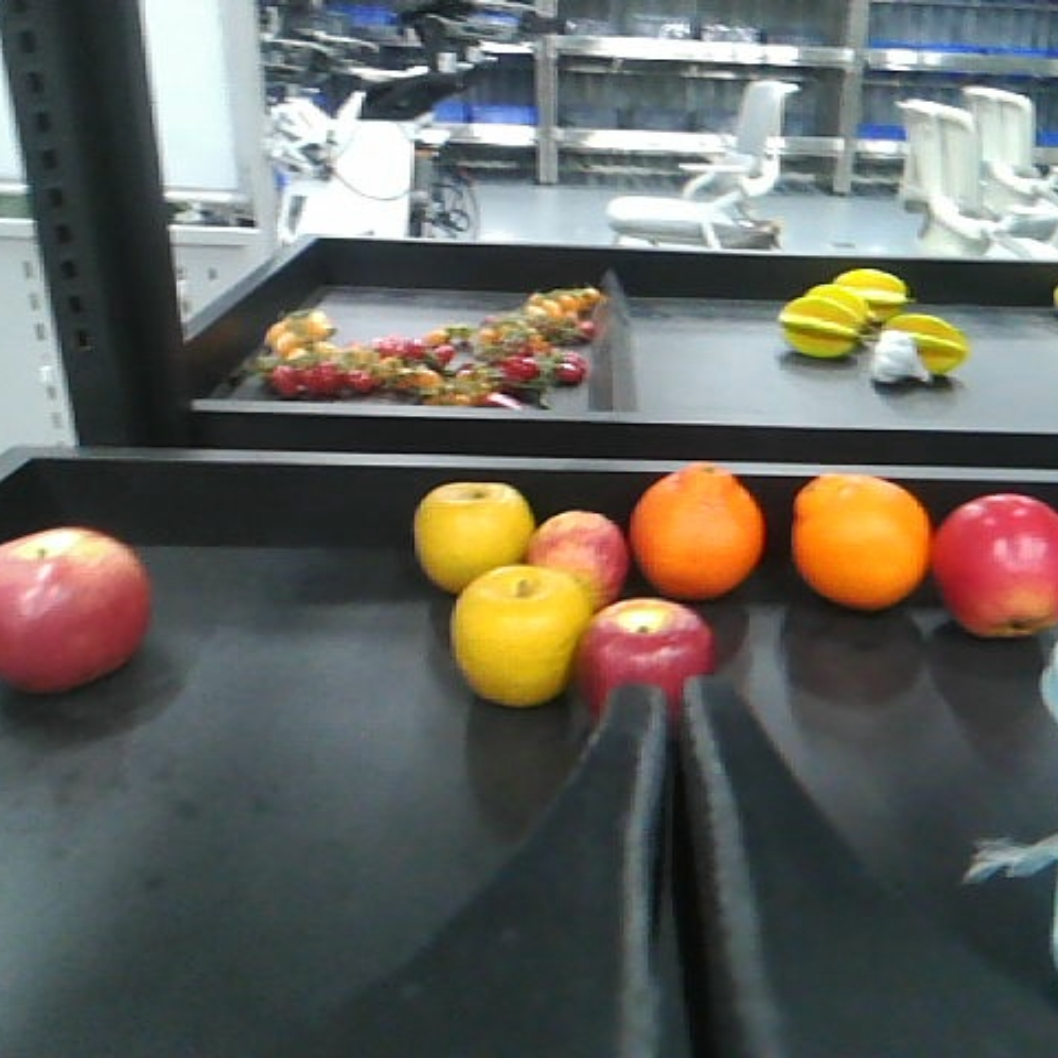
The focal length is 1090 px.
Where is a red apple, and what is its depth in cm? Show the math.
Pixel: (71, 594)
Edges: (71, 527), (71, 688)
Size in the image = 688 − 527 = 161 px
Physical size ≈ 9.0 cm
Depth = focal length × physical size / size in the image = 1090 × 9.0 / 161 = 60.9 cm
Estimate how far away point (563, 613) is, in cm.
61.4
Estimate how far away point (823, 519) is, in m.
0.727
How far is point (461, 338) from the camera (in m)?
1.279
